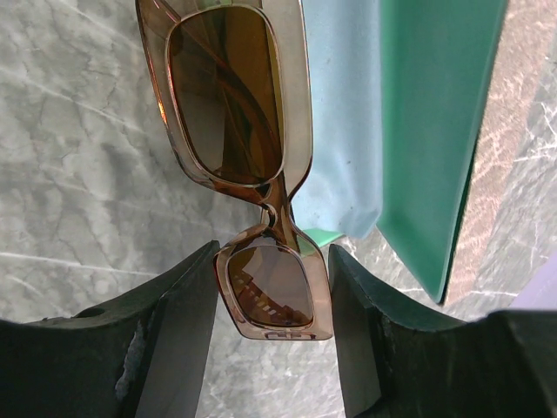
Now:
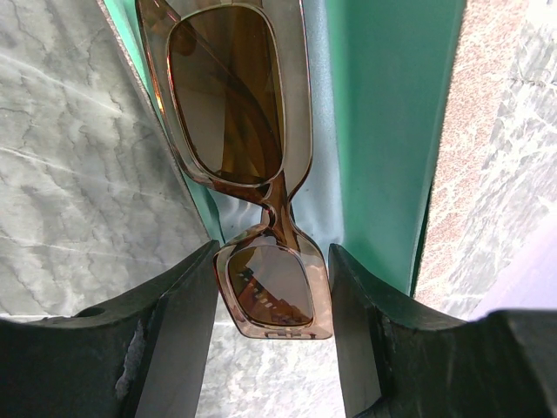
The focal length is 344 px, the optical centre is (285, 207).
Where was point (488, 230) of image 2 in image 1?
[524, 222]
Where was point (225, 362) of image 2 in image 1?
hidden
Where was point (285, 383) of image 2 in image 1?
[315, 365]
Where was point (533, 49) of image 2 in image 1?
out of view
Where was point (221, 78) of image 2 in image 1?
moved
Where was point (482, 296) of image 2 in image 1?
[515, 295]
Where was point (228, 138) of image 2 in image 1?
moved
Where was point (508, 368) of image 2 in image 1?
on the gripper
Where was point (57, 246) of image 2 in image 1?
[124, 202]
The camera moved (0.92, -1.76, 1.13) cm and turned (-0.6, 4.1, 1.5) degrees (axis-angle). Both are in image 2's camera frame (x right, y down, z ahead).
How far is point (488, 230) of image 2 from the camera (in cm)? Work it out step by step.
Same point in image 1: (524, 222)
Lens distortion: small
Corrected for the turn = (524, 222) rotated by (0.6, -4.1, -1.5) degrees = (489, 212)
Parallax in y = 212 - 230 = -18 px
Pixels from centre = 212 - 207 = 5 px
Depth = (focal length × move down - pixels from centre × move ahead) / parallax = (344 × (-1.76) - 5 × 1.13) / (-18) = (-605.44 - 5.65) / (-18) = -611.09 / (-18) = 33.9 cm
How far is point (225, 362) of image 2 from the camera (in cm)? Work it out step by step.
Same point in image 1: hidden, so can't triangulate
Estimated depth ≈ 25.3 cm
